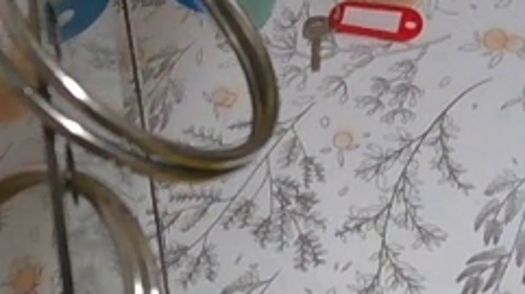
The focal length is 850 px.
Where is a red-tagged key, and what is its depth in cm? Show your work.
Location: (353, 18)
Endpoints: (329, 14), (422, 27)
Size in pixels = √((422 − 329)² + (27 − 14)²) = 94 px
True size ≈ 4.8 cm
Distance = focal length × true size / size in pixels = 850 × 4.8 / 94 = 43.4 cm
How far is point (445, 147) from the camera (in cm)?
39.8
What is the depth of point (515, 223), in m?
0.368
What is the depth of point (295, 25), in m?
0.462
